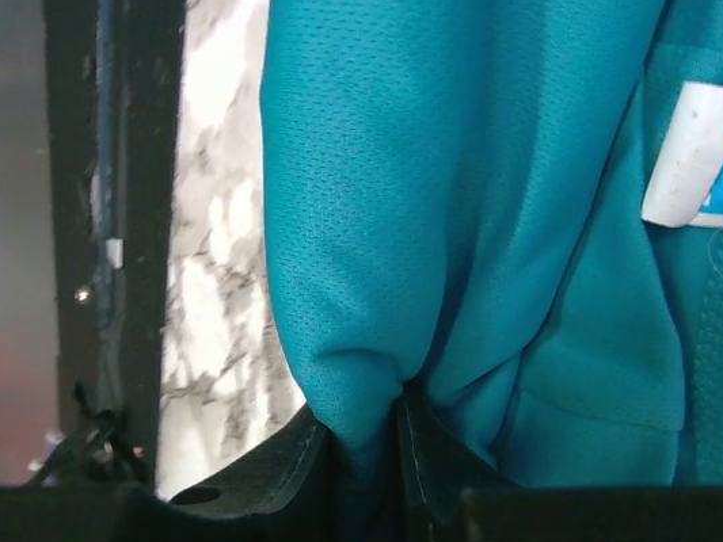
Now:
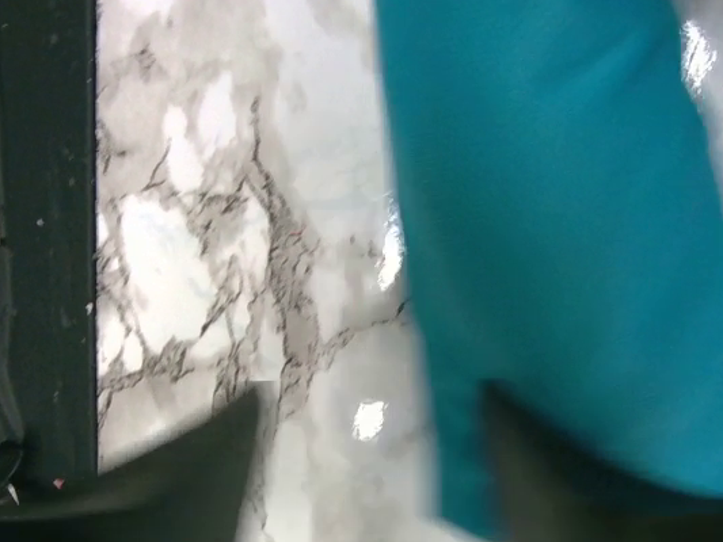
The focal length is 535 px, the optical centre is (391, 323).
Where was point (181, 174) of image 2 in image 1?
[217, 249]
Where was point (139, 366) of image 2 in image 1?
[185, 384]
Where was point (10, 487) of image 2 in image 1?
[107, 444]
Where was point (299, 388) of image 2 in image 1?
hidden
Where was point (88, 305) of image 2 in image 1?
[160, 328]
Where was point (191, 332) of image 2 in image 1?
[215, 371]
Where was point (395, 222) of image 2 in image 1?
hidden
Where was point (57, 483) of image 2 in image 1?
[135, 450]
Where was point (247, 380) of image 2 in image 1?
[246, 420]
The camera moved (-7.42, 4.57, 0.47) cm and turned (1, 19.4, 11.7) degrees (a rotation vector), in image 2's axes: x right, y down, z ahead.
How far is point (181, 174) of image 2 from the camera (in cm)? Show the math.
Match in image 1: (217, 249)
Lens distortion: small
Corrected for the turn = (217, 249) rotated by (-1, -19.4, -11.7) degrees = (-30, 310)
Disparity in x = -30 - 181 = -211 px
Pixels from centre = -30 - 391 = -421 px
Depth = (focal length × move right - pixels from centre × move ahead) / disparity = (535 × (-7.42) - (-421) × 0.47) / (-211) = (-3969.7 - (-197.87)) / (-211) = -3771.83 / (-211) = 17.9 cm
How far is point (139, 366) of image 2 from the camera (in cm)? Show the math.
Match in image 1: (185, 384)
Lens distortion: small
Corrected for the turn = (185, 384) rotated by (-1, -19.4, -11.7) degrees = (-41, 479)
Disparity in x = -41 - 139 = -180 px
Pixels from centre = -41 - 391 = -432 px
Depth = (focal length × move right - pixels from centre × move ahead) / disparity = (535 × (-7.42) - (-432) × 0.47) / (-180) = (-3969.7 - (-203.04)) / (-180) = -3766.66 / (-180) = 20.9 cm
